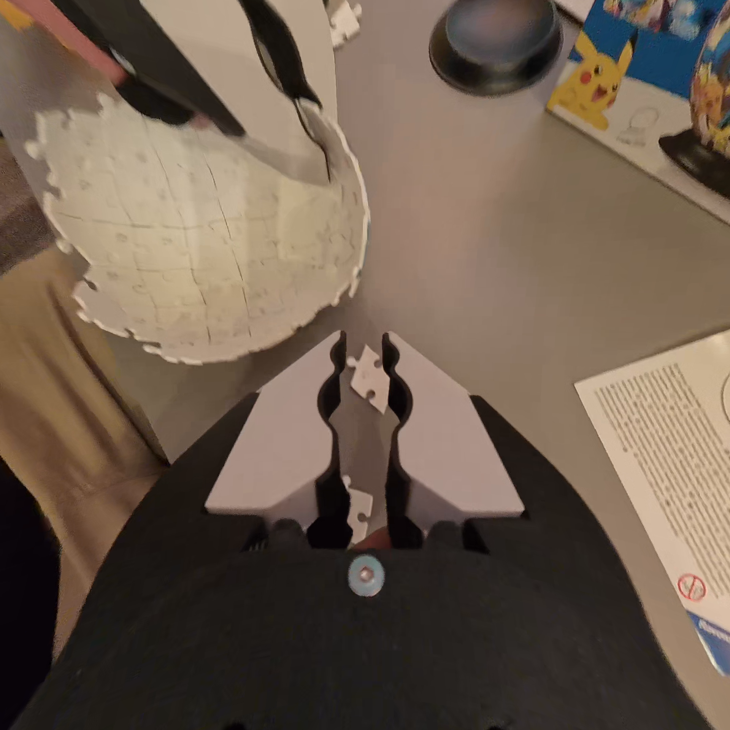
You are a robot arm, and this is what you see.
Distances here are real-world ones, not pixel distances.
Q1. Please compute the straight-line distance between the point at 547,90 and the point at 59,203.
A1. 29.9 cm

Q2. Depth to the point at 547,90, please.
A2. 21.1 cm

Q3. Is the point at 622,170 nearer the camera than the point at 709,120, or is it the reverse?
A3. the point at 709,120

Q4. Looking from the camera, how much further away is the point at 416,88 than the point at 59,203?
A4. 8.2 cm

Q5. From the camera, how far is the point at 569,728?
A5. 3.6 cm

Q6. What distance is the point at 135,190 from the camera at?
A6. 16.1 cm

